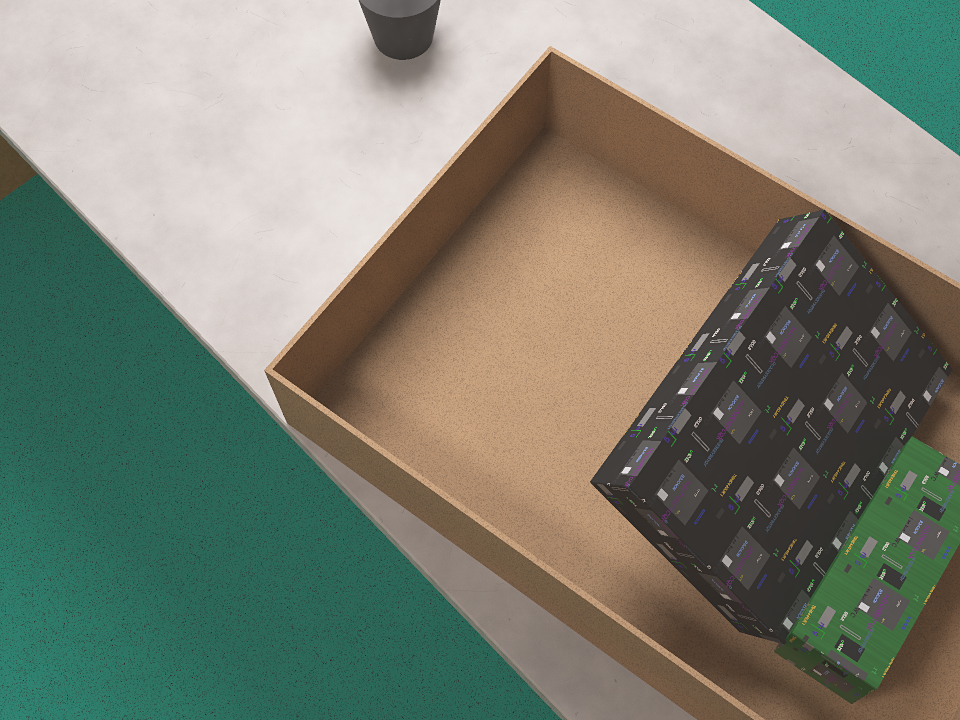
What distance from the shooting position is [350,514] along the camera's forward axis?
165.6 cm

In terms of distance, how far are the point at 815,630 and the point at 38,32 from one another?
0.961 metres

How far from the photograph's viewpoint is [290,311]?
3.433 ft

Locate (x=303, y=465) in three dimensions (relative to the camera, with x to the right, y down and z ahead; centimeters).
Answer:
(-26.6, 15.9, 168.7)

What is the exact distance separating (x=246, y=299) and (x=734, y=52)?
565 millimetres

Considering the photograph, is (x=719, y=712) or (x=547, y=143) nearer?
(x=719, y=712)

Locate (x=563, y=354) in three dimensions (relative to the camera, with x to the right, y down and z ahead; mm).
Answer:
(77, -5, 1027)

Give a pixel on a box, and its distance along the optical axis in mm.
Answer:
(880, 576), 872 mm

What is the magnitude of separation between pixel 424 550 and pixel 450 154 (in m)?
0.402

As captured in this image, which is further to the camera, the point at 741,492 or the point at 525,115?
the point at 525,115

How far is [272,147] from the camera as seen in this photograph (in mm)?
1120

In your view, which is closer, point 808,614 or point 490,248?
point 808,614

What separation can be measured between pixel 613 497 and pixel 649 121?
35.8cm

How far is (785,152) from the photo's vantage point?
112.1 centimetres

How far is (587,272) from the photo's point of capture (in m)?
1.062

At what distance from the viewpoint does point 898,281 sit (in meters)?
0.968

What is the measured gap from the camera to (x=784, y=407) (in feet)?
2.910

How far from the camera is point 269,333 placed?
3.403ft
